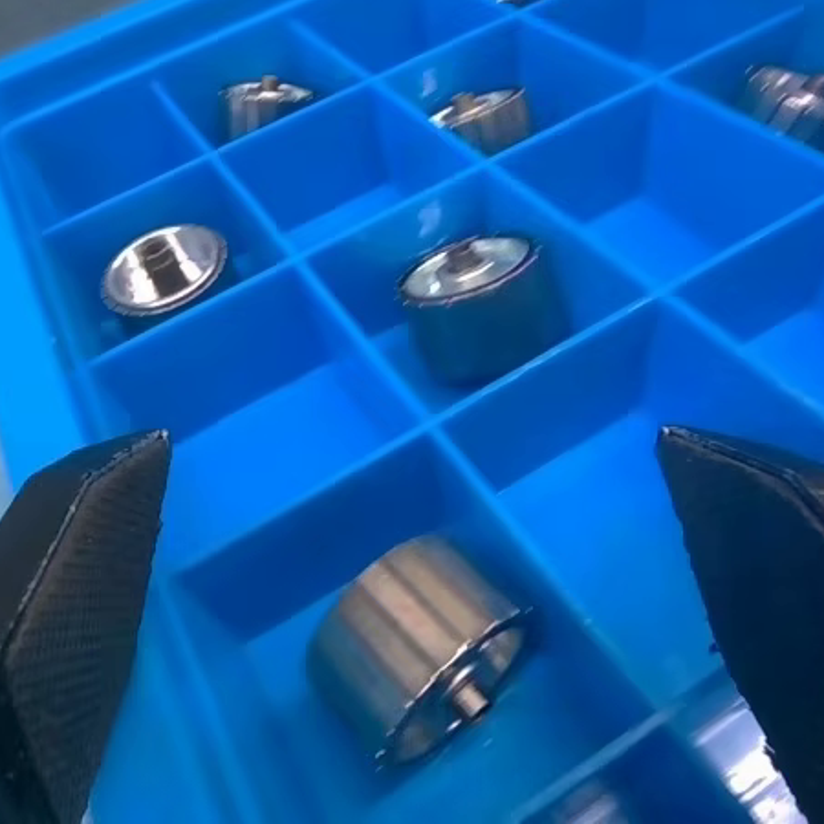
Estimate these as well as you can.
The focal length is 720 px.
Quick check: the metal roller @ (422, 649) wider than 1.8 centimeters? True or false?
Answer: True.
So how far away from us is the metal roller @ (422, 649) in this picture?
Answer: It's about 11.0 centimeters away.
